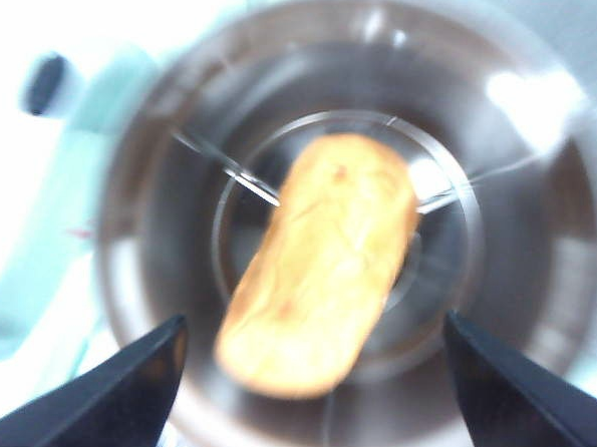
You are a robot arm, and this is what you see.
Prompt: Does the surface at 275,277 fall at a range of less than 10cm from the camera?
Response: No.

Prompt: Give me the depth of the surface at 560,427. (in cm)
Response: 7.1cm.

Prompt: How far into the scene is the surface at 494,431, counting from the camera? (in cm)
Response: 9.3cm.

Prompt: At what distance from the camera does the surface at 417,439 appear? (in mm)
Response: 168mm.

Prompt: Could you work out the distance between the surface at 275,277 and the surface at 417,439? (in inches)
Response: 3.3in.

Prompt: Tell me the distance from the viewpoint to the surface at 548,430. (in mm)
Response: 75mm.

